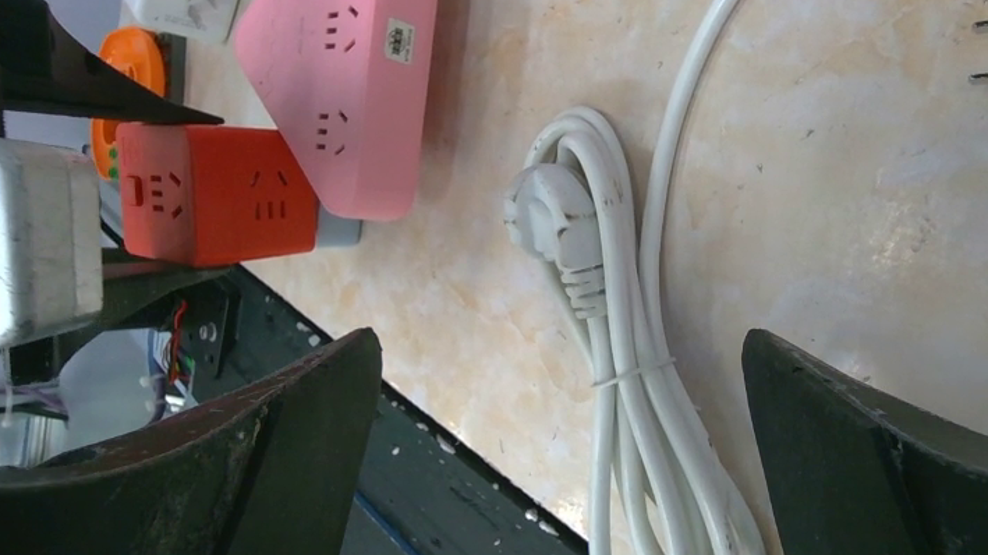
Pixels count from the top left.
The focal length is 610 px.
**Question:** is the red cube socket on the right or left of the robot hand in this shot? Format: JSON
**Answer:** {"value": "left"}

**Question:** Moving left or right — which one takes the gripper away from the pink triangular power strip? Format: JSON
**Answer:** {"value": "right"}

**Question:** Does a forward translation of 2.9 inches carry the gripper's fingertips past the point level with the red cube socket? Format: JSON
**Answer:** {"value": false}

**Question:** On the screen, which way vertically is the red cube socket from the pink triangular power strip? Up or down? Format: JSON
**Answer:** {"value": "down"}

